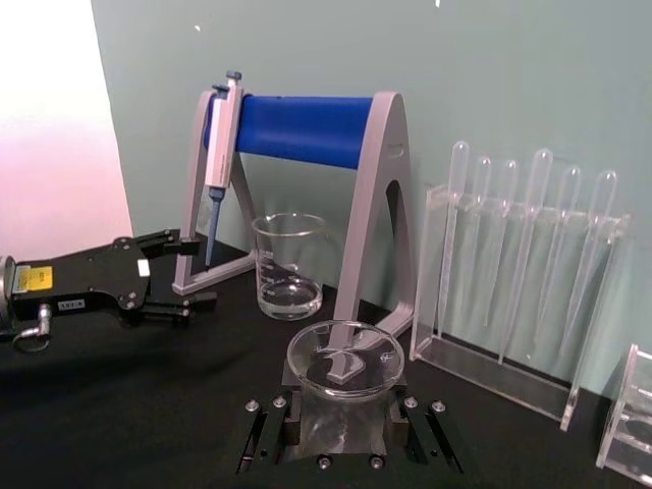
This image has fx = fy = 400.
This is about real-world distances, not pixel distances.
A straight line from the spot at pixel (312, 161) to the spot at pixel (589, 122) would be 9.8 inches long.
The actual distance between the spot at pixel (164, 371) and the spot at pixel (271, 439) is close to 13.1 inches.
In camera coordinates, the spot at pixel (341, 89) has a depth of 19.4 inches.
Looking through the camera, the spot at pixel (164, 371) is about 16.2 inches away.
The spot at pixel (271, 439) appears at a camera distance of 4.8 inches.
The spot at pixel (589, 122) lies at roughly 13.1 inches from the camera.
Looking through the camera, the spot at pixel (613, 67) is about 12.3 inches away.
The spot at pixel (288, 308) has a depth from the camera of 19.8 inches.
